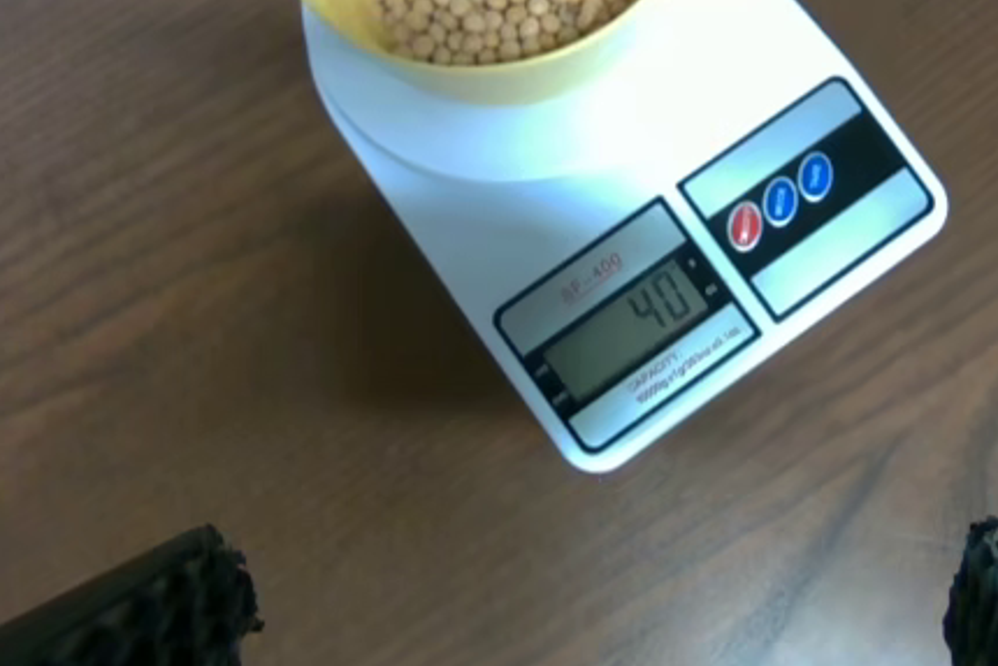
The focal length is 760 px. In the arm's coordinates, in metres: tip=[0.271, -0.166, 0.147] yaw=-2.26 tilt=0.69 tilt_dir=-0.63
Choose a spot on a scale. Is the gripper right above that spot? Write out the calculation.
Scale: at (653, 216)
Going straight down, the gripper lands at: (624, 532)
Gap right in the picture: about 0.010 m
Gap up in the picture: about 0.099 m
Picture right, in the arm's axes = (cos(yaw), sin(yaw)) = (cos(-2.26), sin(-2.26)) = (-0.636, -0.772)
Picture up, in the arm's axes = (-sin(yaw), cos(yaw)) = (0.772, -0.636)
Move = gap right * picture right + gap up * picture up = 0.010 * (-0.636, -0.772) + 0.099 * (0.772, -0.636) = (0.070, -0.071) m
Goal = tip + move = (0.271, -0.166) + (0.070, -0.071) = (0.341, -0.237) m
Length of the move = sqrt(0.070^2 + (-0.071)^2) = 0.100 m
Lined up (within 0.02 m)? 0.100 >= 0.02, so no
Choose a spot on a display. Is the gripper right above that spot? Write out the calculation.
Display: at (657, 307)
Going straight down, the gripper lands at: (624, 532)
Gap right in the picture: about 0.011 m
Gap up in the picture: about 0.070 m
Picture right, in the arm's axes = (cos(yaw), sin(yaw)) = (cos(-2.26), sin(-2.26)) = (-0.636, -0.772)
Picture up, in the arm's axes = (-sin(yaw), cos(yaw)) = (0.772, -0.636)
Move = gap right * picture right + gap up * picture up = 0.011 * (-0.636, -0.772) + 0.070 * (0.772, -0.636) = (0.047, -0.053) m
Goal = tip + move = (0.271, -0.166) + (0.047, -0.053) = (0.318, -0.219) m
Length of the move = sqrt(0.047^2 + (-0.053)^2) = 0.071 m
Lined up (within 0.02 m)? 0.071 >= 0.02, so no
